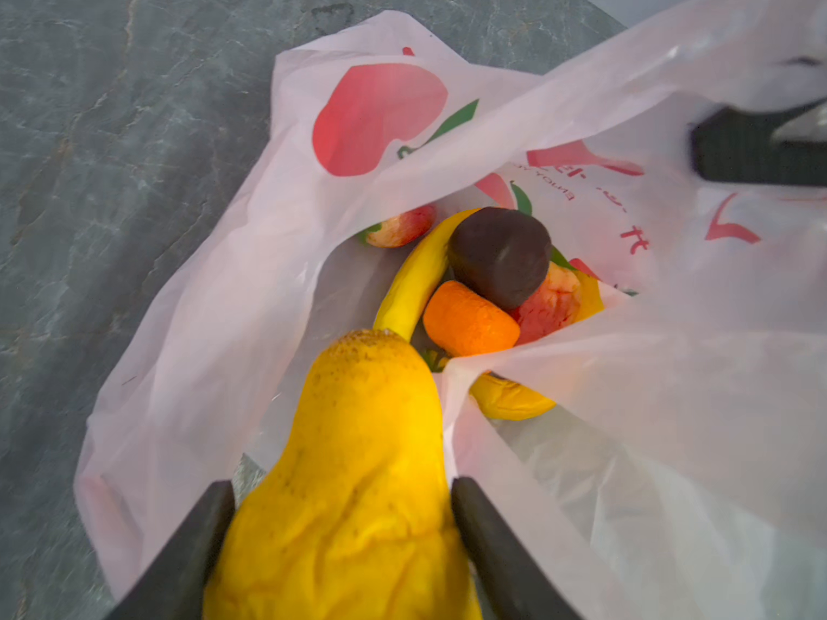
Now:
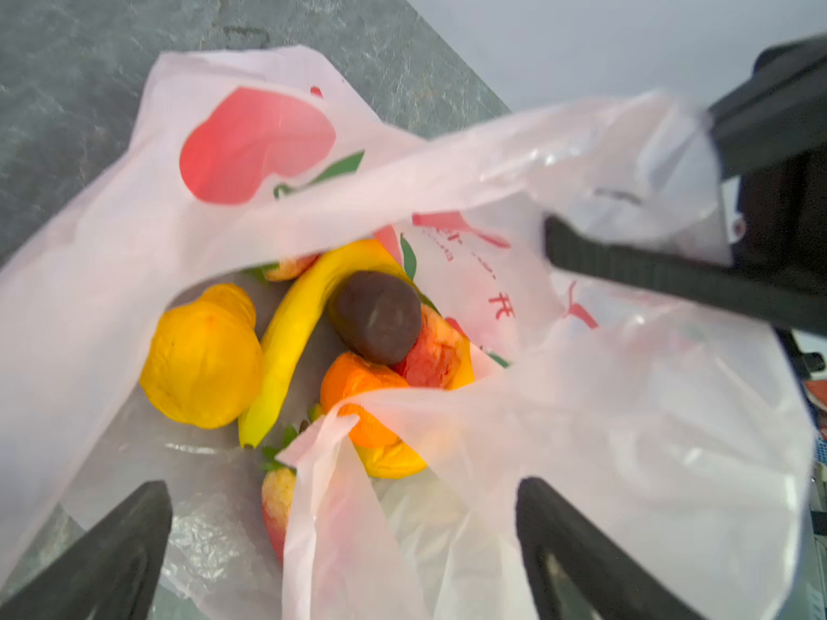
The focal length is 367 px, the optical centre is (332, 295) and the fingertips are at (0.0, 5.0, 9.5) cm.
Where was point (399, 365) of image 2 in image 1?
[516, 312]
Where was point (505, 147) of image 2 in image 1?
[643, 52]
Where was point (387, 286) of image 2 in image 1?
[520, 223]
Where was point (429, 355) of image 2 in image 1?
[544, 303]
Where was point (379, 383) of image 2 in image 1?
[504, 326]
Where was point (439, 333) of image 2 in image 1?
[553, 279]
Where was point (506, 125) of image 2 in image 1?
[641, 29]
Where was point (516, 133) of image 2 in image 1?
[655, 33]
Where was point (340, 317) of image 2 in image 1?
[466, 261]
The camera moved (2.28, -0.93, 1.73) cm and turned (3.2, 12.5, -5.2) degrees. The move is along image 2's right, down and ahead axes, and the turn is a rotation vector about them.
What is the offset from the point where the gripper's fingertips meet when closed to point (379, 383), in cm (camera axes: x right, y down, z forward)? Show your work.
In image 1: (504, 326)
Lens distortion: small
With the camera's turn undone = (504, 326) rotated by (-3.2, -12.5, 5.2) degrees = (411, 355)
Parallax in x = 411 - 379 = 32 px
Pixels from centre = 411 - 332 = 79 px
Depth = (focal length · move right - pixels from centre · move ahead) / parallax = (367 · 2.28 - 79 · 1.73) / 32 = (836.76 - 136.67) / 32 = 700.09 / 32 = 21.9 cm
Right of the camera ≈ 2.8 cm
Down from the camera ≈ 4.9 cm
From the fingertips = (right, down, depth) - fingertips = (2.8, 4.9, 21.9) - (0.0, 5.0, 9.5) = (2.8, -0.1, 12.4) cm
Between the fingers? no
